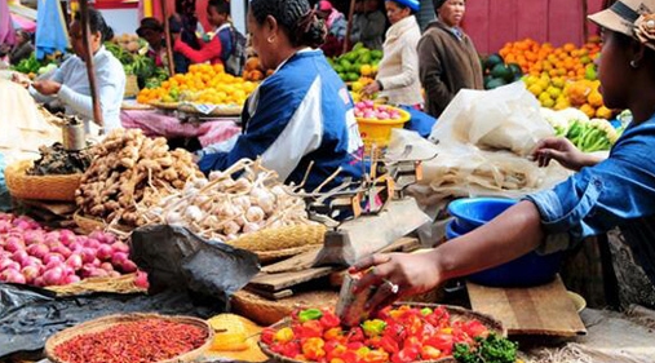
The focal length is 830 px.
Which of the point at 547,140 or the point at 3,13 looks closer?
the point at 547,140

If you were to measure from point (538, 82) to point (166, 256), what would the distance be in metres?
7.19

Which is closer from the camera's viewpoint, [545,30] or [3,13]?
[545,30]

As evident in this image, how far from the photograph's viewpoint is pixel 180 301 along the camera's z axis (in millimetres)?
3133

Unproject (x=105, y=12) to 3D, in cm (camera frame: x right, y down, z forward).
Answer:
(-584, -445, 2195)

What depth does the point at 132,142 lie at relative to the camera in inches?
176

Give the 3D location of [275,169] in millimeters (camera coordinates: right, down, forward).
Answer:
(-261, -59, 4224)

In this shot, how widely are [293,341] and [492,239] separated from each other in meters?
0.61

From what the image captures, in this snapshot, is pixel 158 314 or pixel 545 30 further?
pixel 545 30

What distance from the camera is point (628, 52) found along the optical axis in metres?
2.39

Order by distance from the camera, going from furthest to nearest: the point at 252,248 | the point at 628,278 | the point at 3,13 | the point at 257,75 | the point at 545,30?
the point at 3,13, the point at 545,30, the point at 257,75, the point at 252,248, the point at 628,278

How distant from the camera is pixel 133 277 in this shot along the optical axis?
3595 millimetres

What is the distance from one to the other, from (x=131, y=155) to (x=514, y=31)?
10.6 metres

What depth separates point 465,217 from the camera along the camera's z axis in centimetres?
279

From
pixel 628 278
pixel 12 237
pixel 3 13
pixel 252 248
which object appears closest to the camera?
pixel 628 278

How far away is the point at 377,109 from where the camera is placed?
6551 mm

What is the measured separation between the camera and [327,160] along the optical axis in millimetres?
4343

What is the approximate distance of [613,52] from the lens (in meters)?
2.41

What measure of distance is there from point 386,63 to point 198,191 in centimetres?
504

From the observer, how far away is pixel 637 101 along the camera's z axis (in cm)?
243

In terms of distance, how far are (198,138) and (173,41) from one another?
595cm

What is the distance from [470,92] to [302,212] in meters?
1.30

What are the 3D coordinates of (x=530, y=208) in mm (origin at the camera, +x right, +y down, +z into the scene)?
(542, 73, 2220)
